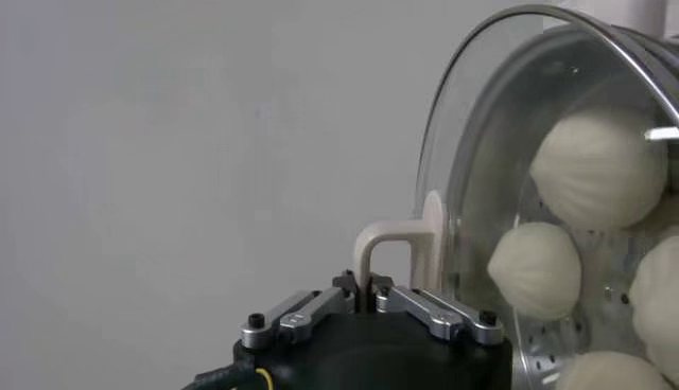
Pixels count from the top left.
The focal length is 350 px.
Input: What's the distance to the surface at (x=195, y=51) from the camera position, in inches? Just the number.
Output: 19.7
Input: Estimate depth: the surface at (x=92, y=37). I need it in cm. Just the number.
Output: 50.8
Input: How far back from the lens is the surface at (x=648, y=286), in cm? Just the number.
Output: 15.3
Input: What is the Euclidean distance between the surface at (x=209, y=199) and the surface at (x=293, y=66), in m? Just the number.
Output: 0.231
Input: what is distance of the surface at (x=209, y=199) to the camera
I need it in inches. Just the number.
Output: 20.6
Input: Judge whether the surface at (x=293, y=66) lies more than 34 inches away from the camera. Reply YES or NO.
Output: NO
